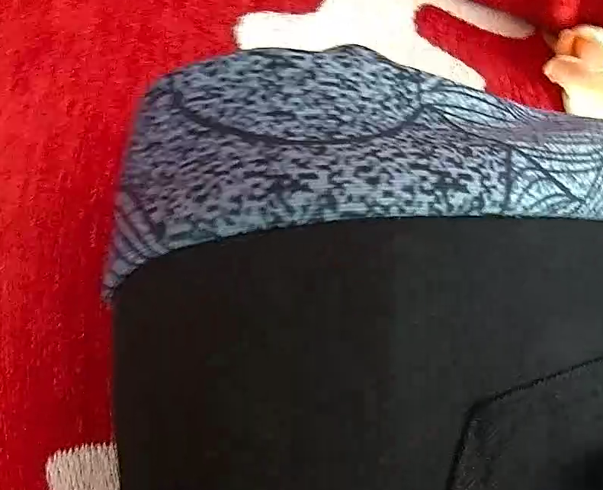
Work out how far the folded black pants at (401, 418) is from the camera's viewpoint.
Options: 25 millimeters | 76 millimeters | 44 millimeters | 15 millimeters
Answer: 76 millimeters
Work out how far the point at (291, 328) is from the camera's viewpoint.
Options: 78 millimeters | 349 millimeters | 165 millimeters
Answer: 78 millimeters
Work out how far the point at (420, 369) is from the camera's viewpoint.
Options: 23 millimeters | 12 millimeters | 43 millimeters | 80 millimeters
Answer: 80 millimeters
Work out how far the point at (206, 382) is from the camera's viewpoint.
Options: 114 millimeters | 75 millimeters | 175 millimeters | 267 millimeters
Answer: 75 millimeters
